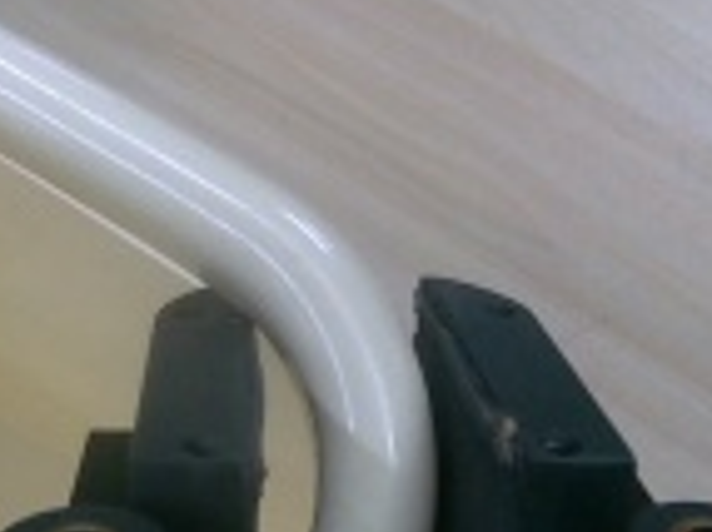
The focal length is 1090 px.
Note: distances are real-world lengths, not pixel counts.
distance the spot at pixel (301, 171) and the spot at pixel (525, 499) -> 23.5 centimetres
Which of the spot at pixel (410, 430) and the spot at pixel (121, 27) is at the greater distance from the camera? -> the spot at pixel (121, 27)
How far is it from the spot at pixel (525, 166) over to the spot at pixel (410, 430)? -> 22.7 centimetres
